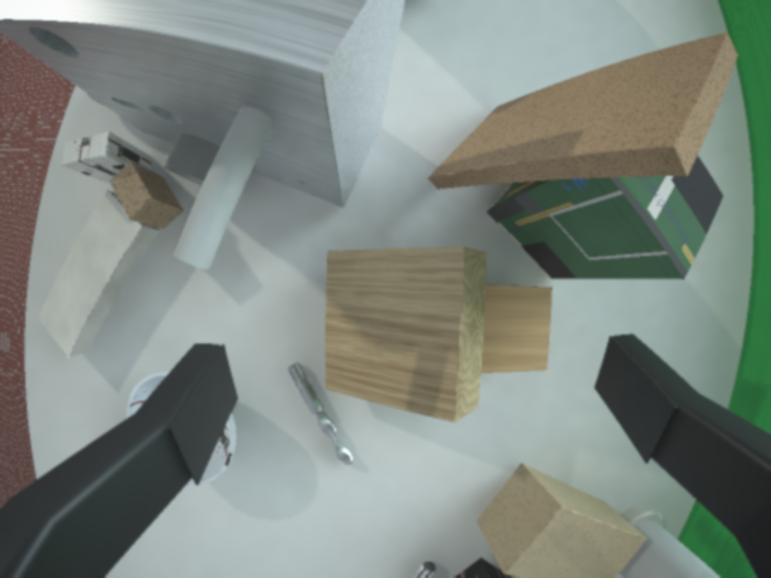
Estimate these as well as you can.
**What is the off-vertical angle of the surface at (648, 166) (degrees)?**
0

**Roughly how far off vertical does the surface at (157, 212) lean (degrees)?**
0

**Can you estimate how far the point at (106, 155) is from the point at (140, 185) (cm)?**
3.5

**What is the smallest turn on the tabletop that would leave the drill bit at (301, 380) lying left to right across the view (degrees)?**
64

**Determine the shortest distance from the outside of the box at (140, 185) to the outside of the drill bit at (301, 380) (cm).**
14.7

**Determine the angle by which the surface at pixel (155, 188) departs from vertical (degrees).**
1

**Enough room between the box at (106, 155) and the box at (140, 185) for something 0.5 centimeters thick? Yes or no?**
Yes

